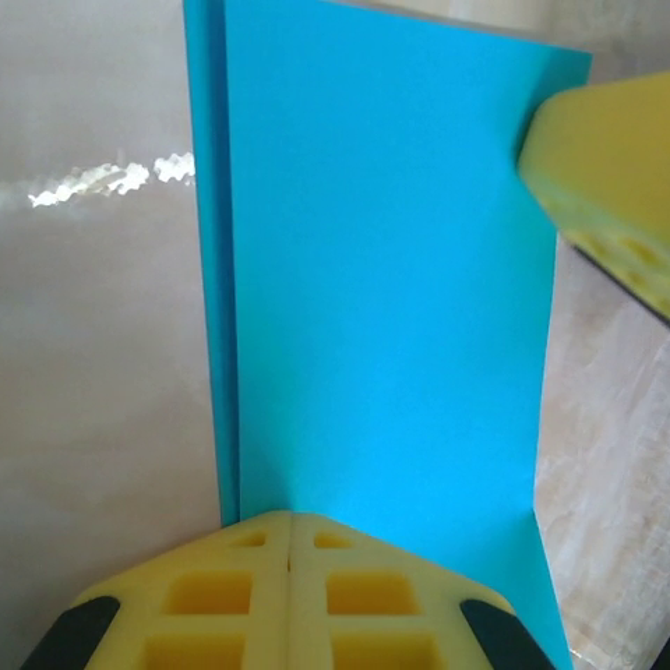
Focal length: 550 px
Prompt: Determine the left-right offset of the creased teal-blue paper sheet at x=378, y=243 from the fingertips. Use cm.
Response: right by 1.2

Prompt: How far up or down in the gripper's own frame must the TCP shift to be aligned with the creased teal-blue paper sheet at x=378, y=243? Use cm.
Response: up by 5.0

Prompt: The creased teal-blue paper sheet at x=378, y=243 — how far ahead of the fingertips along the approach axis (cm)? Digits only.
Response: 0.5

